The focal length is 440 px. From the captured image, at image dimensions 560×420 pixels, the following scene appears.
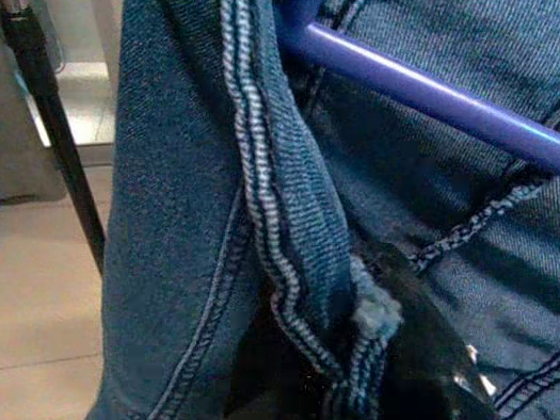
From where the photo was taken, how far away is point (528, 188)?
0.090 metres

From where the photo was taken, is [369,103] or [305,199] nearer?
[305,199]

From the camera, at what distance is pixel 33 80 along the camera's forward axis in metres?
0.417

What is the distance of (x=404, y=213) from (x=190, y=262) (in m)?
0.051

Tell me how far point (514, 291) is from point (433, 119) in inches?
2.02

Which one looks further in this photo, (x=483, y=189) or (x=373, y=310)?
(x=483, y=189)

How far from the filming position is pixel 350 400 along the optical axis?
0.059 meters

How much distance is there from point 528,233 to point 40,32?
0.439 meters

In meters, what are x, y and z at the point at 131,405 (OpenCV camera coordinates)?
(-0.045, 0.060, 0.133)

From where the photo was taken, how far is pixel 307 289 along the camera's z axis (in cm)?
6.2

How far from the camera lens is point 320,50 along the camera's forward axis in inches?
3.13

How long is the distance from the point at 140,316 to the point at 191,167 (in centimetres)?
4.8

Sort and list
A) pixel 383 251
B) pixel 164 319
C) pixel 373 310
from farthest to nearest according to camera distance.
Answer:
pixel 164 319 → pixel 383 251 → pixel 373 310

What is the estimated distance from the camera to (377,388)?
0.194ft

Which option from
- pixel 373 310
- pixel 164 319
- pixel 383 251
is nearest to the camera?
pixel 373 310

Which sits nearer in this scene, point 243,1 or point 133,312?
point 243,1

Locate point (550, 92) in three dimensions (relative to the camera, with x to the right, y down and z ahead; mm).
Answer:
(55, -24, 86)

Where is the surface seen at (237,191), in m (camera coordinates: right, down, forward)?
(-0.008, -0.003, 0.080)

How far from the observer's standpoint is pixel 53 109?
1.454 feet

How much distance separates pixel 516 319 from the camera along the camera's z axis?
0.108 meters

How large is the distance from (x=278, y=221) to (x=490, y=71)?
0.186 feet

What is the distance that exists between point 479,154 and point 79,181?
0.496 meters

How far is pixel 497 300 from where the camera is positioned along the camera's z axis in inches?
4.19
